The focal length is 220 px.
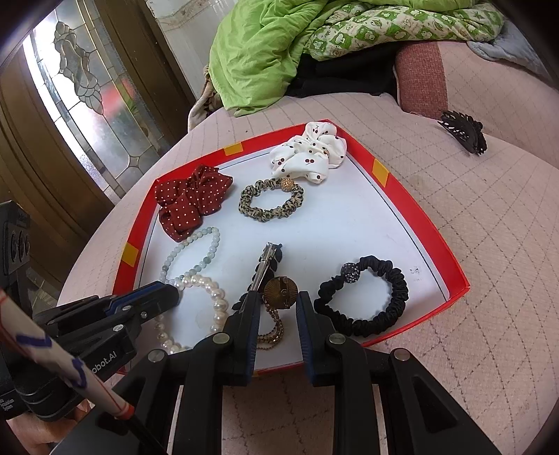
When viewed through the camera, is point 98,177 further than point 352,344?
Yes

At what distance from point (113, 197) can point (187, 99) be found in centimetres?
54.7

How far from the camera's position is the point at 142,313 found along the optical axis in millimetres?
121

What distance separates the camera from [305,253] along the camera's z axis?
0.524ft

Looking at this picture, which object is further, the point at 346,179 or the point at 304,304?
the point at 346,179

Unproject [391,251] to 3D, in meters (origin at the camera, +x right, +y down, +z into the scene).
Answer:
(0.084, 0.007, 0.139)

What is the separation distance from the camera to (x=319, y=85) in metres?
0.363

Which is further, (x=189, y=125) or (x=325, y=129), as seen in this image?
(x=189, y=125)

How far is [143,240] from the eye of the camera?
0.221m

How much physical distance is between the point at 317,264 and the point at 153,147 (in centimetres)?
90.3

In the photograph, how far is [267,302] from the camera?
0.410 ft

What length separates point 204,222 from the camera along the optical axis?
0.703ft

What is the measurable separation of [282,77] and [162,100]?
25.16 inches

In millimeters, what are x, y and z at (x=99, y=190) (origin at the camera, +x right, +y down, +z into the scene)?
(-654, -191, 578)

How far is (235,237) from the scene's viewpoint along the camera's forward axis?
0.189 m

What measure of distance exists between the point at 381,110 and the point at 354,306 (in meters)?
0.357

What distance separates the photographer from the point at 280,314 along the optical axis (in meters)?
0.136

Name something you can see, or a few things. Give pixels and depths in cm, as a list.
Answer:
- black leaf hair clip (265, 265): 15.3 cm
- gold round brooch (280, 288): 12.6 cm
- black scrunchie (367, 298): 12.6 cm
